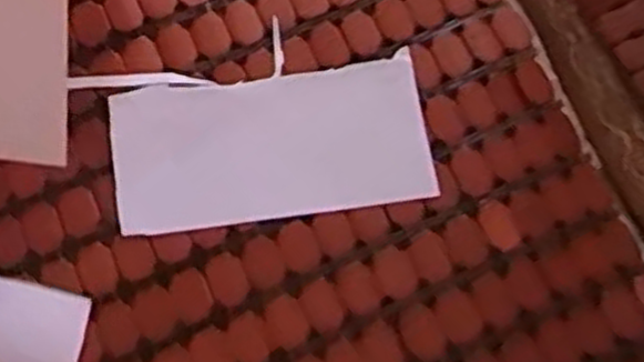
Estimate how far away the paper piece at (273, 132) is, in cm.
42.0
